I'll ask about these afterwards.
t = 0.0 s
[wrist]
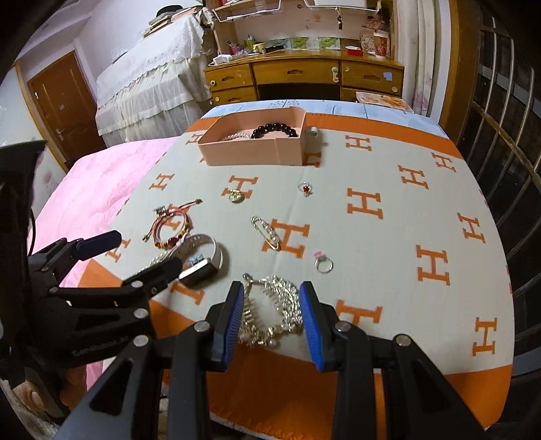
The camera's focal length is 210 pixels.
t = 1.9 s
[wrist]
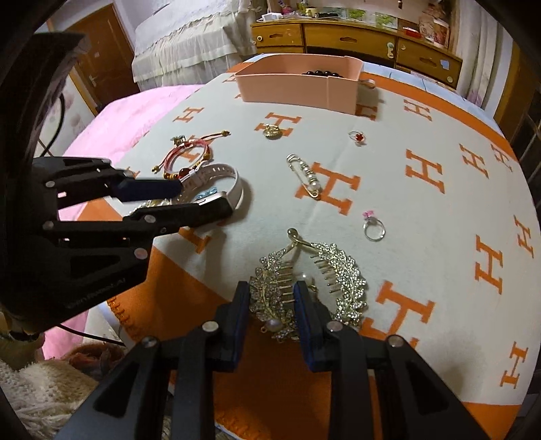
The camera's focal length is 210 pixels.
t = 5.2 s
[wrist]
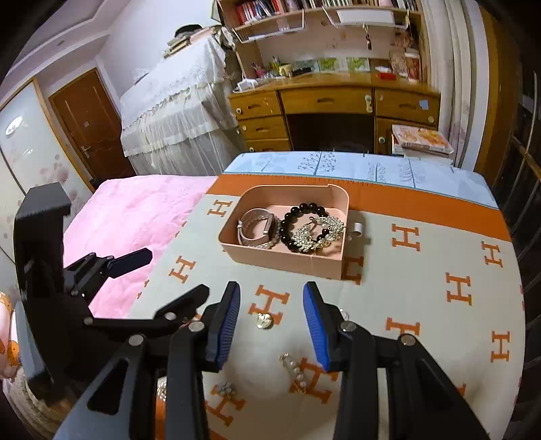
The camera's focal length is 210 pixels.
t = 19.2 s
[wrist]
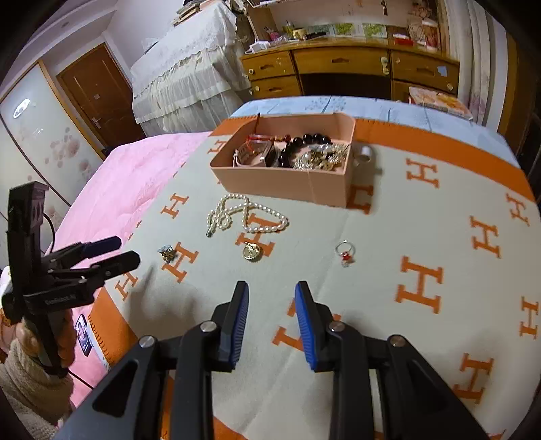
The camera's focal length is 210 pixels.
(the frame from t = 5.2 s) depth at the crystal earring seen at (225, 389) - 19.2 cm
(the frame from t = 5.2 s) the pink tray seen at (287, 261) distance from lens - 25.7 cm
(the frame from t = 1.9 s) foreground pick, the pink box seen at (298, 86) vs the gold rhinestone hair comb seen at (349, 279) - the gold rhinestone hair comb
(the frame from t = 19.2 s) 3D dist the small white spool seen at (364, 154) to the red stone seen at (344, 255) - 12.0 cm
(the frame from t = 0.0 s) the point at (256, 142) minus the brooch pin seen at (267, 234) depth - 4.5 cm
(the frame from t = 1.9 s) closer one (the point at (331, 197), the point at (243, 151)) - the point at (331, 197)
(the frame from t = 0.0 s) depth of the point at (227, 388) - 14.5 cm
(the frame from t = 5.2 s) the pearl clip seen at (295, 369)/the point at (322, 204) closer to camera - the pearl clip seen at (295, 369)
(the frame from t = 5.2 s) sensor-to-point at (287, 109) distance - 99.5 cm
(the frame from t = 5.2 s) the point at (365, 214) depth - 30.8 cm
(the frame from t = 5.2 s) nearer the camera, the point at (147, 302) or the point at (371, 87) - the point at (147, 302)
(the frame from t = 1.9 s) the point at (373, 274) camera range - 12.7 cm
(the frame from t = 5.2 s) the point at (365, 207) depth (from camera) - 31.6 cm
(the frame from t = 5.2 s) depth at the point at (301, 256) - 23.8 cm
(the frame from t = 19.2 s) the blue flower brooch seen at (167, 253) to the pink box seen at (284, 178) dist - 17.4 cm
